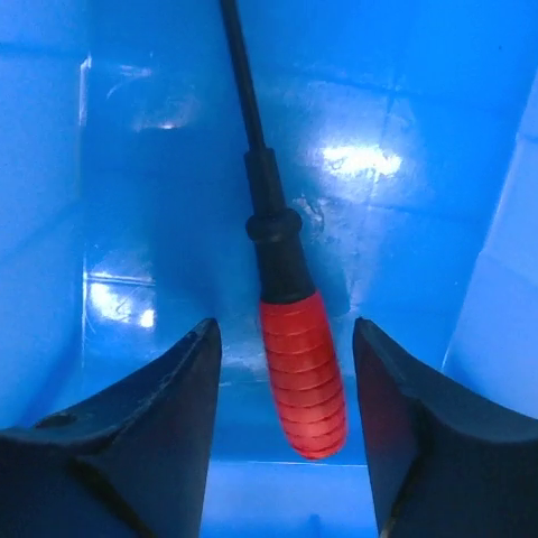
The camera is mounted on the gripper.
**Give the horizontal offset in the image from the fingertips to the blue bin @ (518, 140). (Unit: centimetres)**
right by 7.6cm

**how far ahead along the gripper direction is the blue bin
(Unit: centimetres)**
5.3cm

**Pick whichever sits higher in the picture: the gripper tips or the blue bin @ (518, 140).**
the blue bin @ (518, 140)

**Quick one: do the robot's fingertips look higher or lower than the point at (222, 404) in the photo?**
higher

